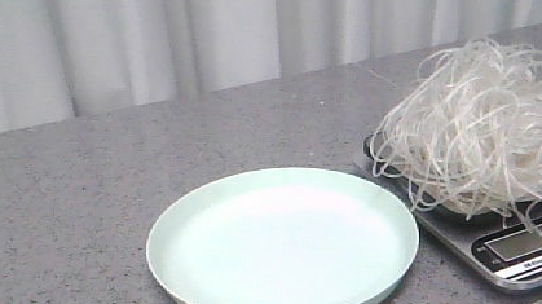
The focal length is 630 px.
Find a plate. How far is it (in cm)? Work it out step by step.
Location: (294, 250)
Edge pixels: (146, 250), (415, 250)
Size in pixels = 415 - 146 = 269 px
Real size ~ 18.0 cm
Distance from the camera = focal length * real size / size in pixels = 630 * 18.0 / 269 = 42.2 cm
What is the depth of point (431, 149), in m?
0.42
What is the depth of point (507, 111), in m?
0.41
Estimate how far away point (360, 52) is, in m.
0.81
